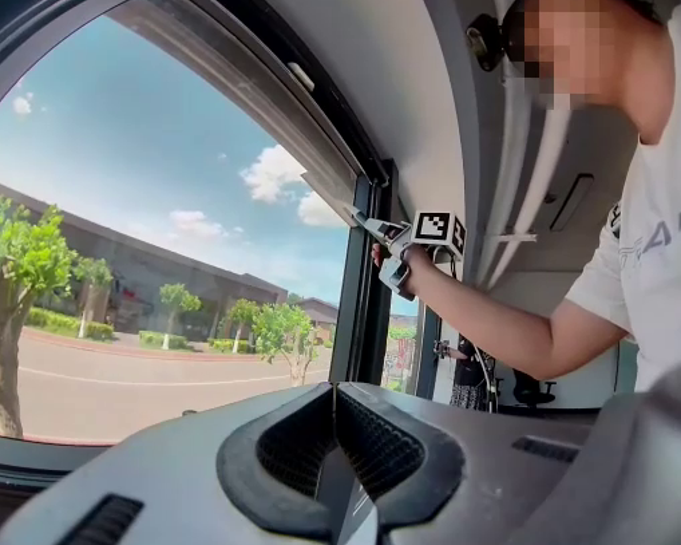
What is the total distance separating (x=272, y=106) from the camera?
396mm

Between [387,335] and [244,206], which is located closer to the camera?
[244,206]

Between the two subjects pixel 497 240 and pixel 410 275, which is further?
pixel 497 240

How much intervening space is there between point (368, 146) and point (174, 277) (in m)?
0.58

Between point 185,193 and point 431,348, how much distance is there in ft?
8.67

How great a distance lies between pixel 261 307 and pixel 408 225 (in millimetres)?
320

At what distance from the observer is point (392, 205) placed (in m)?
0.67

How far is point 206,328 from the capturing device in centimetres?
28.9

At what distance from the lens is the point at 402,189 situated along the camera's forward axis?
34.82 inches

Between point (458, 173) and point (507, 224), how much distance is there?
104.5 cm

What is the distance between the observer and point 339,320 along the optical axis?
0.57 m

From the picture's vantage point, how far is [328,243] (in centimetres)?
57.1

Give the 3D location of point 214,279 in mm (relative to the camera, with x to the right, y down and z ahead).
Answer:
(-211, 10, 306)

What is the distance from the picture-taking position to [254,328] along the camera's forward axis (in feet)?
1.21

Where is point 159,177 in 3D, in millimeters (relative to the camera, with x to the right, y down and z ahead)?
(-265, -146, 224)

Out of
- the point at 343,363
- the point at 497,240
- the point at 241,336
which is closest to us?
the point at 241,336

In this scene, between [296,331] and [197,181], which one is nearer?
[197,181]

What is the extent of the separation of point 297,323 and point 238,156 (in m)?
0.38

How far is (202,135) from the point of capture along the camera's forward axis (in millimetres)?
273

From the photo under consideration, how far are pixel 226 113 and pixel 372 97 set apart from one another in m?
0.42

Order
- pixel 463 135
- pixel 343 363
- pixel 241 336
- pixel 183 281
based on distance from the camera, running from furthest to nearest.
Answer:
1. pixel 463 135
2. pixel 343 363
3. pixel 241 336
4. pixel 183 281

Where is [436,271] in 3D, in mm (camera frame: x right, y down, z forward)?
(168, -3, 337)

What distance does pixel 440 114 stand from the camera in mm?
500
